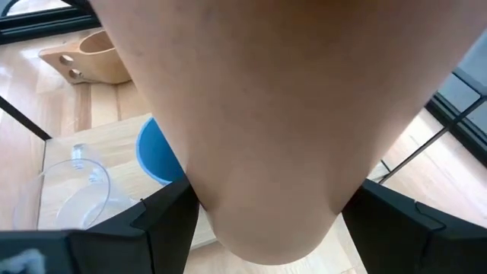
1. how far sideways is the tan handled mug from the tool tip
271 millimetres left
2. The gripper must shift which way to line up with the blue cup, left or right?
left
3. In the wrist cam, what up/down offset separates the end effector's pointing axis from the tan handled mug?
34 millimetres up
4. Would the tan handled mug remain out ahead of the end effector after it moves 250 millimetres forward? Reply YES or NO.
YES
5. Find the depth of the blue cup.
approx. 217 millimetres
